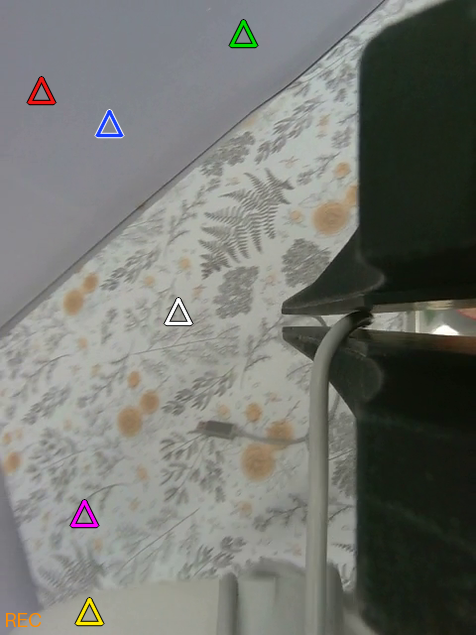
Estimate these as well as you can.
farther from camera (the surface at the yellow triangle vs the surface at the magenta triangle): surface at the magenta triangle
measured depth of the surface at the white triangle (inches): 19.9
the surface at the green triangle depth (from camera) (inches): 17.0
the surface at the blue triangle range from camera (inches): 17.7
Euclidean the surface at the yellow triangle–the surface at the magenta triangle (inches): 19.2
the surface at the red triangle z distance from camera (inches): 15.2
